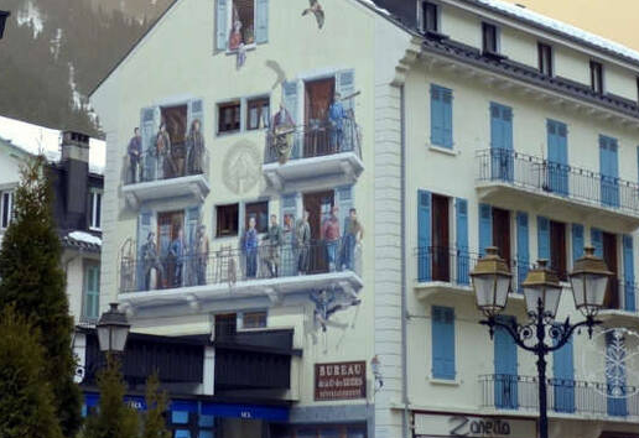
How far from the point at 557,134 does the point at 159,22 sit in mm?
11974

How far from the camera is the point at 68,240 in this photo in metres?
48.4

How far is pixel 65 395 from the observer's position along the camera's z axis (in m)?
9.94

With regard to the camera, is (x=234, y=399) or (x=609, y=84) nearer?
(x=234, y=399)

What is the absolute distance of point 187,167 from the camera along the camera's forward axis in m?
42.8

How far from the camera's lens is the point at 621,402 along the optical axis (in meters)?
45.1

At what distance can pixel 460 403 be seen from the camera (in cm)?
3996

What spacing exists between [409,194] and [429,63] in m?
3.60

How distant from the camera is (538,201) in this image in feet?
141

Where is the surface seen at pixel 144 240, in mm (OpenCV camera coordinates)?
(-4893, 595, 43506)

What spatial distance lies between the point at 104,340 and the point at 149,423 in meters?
14.7

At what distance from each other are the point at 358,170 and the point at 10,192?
1280 centimetres

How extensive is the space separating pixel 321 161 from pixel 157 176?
596cm

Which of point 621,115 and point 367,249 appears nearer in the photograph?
point 367,249

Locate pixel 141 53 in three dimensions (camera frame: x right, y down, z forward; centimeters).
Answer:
(-514, -480, 4474)

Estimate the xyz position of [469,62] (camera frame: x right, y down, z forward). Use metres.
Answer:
(4.02, -4.19, 40.76)

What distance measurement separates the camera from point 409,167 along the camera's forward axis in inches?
1542

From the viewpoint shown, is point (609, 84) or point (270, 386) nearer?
point (270, 386)

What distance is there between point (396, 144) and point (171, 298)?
7.90 metres

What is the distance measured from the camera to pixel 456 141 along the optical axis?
134ft

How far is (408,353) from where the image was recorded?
3854 centimetres
